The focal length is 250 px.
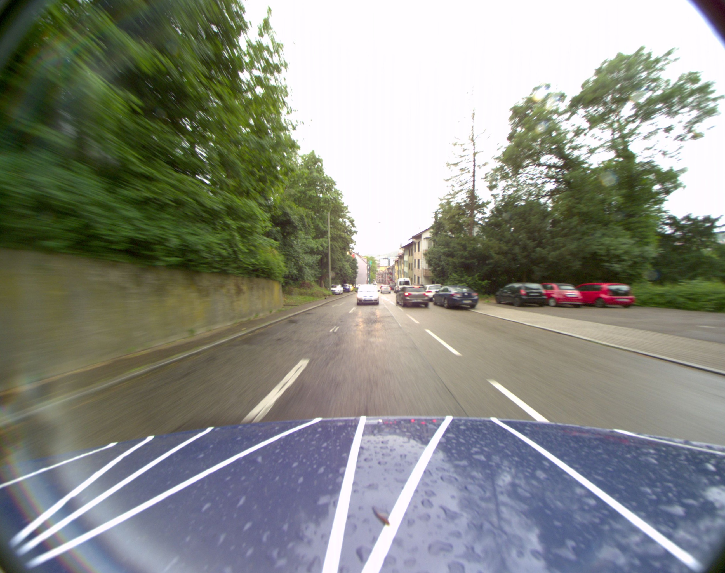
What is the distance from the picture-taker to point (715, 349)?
19.8 ft

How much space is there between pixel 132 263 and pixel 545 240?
22.2m

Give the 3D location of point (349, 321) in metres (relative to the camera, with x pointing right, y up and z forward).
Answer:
(-0.64, -1.45, 11.53)

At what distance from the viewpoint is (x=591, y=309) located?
1507 centimetres

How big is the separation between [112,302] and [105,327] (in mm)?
521

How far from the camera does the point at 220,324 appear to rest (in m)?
9.07

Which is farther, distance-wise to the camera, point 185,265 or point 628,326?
point 628,326

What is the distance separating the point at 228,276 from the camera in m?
9.54

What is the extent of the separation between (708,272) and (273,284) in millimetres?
35325

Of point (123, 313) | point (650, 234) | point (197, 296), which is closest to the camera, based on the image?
point (123, 313)

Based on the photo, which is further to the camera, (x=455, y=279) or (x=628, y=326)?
(x=455, y=279)

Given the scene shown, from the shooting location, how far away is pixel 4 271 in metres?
3.87

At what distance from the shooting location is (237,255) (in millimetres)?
9292

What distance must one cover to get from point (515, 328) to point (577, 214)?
65.6 feet

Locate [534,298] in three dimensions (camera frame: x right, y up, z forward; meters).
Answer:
(10.04, -0.51, 15.02)

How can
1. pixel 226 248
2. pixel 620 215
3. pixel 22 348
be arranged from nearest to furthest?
pixel 22 348 → pixel 226 248 → pixel 620 215

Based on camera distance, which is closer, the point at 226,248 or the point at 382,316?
the point at 226,248

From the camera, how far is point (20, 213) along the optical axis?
12.5ft

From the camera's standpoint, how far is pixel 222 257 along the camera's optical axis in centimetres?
820

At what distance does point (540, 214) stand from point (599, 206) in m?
7.57

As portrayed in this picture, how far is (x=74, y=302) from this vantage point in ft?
15.5

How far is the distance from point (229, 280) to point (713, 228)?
36.8m

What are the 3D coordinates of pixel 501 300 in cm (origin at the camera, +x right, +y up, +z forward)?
(942, -76, 1741)
